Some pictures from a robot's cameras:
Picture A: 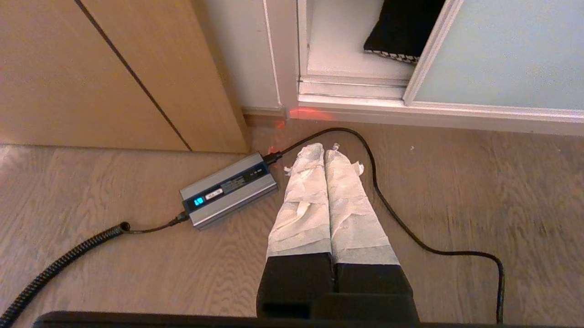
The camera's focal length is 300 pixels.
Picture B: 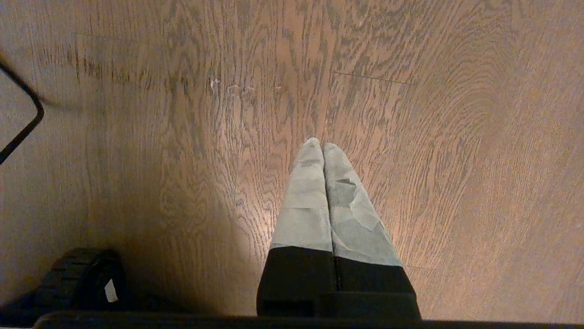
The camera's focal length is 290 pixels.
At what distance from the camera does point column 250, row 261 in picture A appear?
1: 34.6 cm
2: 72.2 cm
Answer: 2
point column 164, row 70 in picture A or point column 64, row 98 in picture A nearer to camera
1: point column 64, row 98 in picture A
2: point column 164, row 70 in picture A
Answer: 2
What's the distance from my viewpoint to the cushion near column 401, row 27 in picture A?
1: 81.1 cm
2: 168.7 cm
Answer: 1
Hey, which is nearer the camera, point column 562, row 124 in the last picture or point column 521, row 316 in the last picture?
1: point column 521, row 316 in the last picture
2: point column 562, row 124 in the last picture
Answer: 2
